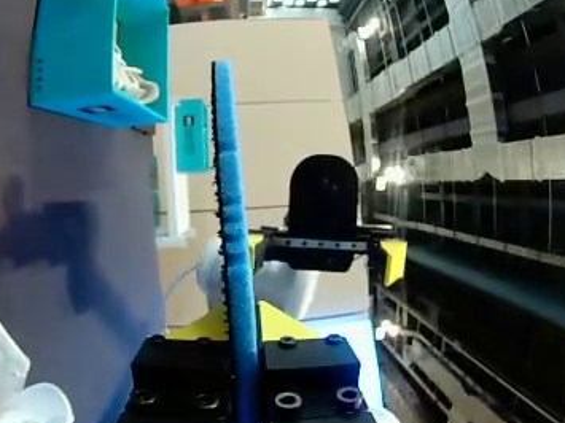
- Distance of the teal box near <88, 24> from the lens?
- It's roughly 35.0 centimeters from the lens.
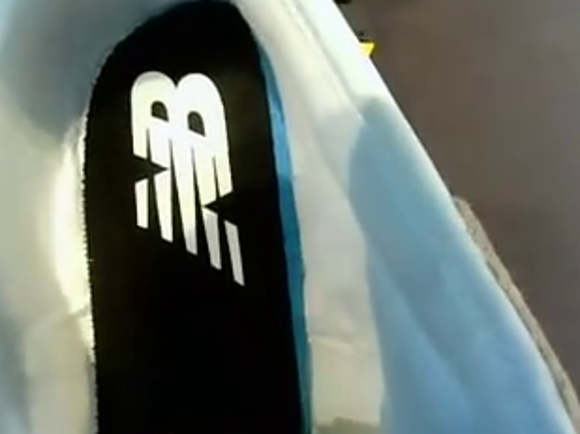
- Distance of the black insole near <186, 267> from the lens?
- It's roughly 9.6 centimeters from the lens.
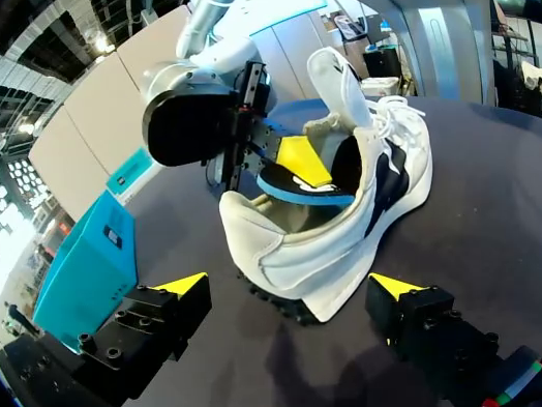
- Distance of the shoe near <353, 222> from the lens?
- It's roughly 13.5 centimeters from the lens.
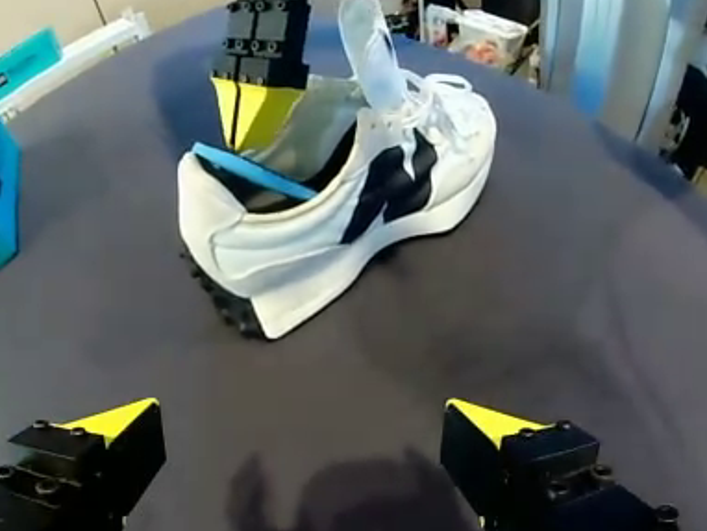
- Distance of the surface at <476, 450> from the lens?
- It's roughly 9.0 centimeters from the lens.
